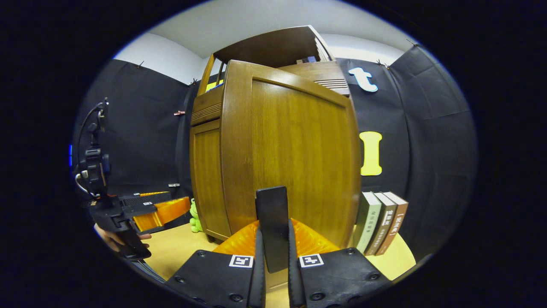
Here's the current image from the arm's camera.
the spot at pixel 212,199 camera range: 427 mm
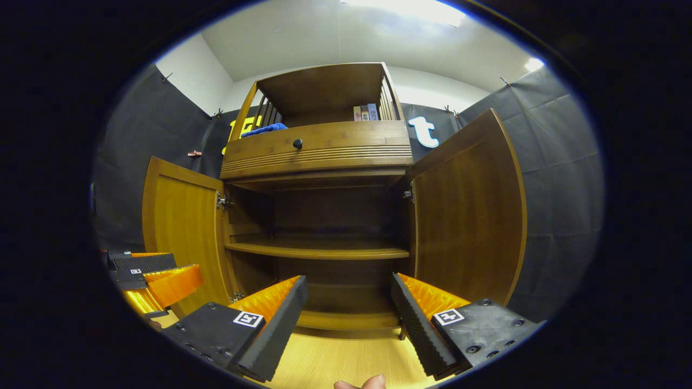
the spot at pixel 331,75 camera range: 584 mm
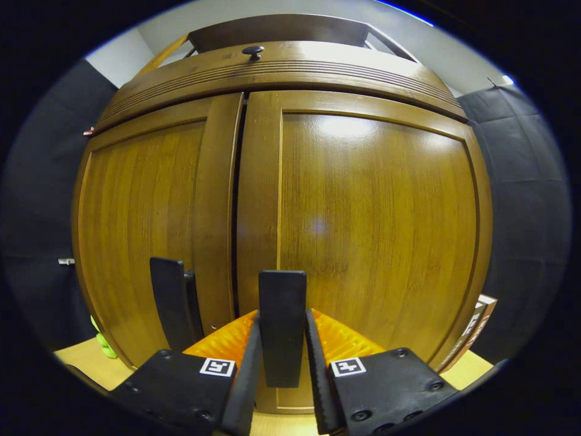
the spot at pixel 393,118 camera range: 148 mm
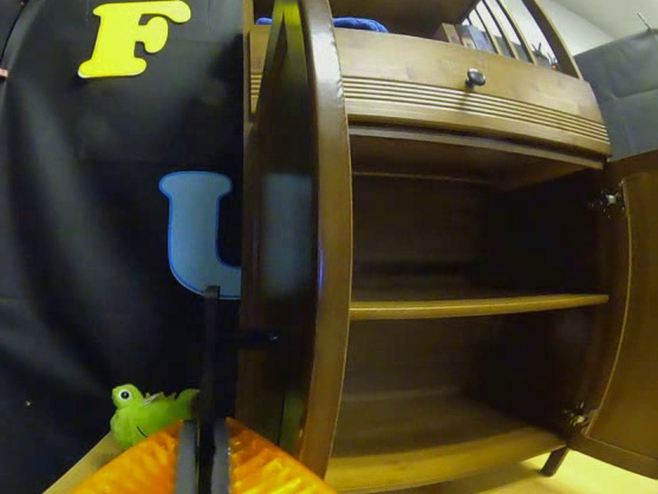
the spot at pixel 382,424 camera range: 646 mm
